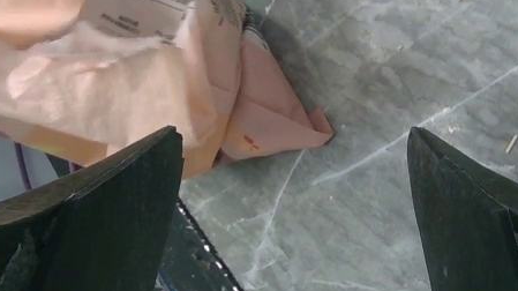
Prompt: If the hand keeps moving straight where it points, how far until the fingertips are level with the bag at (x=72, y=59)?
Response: The bag at (x=72, y=59): 3.4cm.

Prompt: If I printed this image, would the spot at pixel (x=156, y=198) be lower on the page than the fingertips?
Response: Yes.

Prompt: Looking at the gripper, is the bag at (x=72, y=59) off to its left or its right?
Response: I'd say left.

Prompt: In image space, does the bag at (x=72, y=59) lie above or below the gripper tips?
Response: In the photo, the bag at (x=72, y=59) is above the gripper tips.

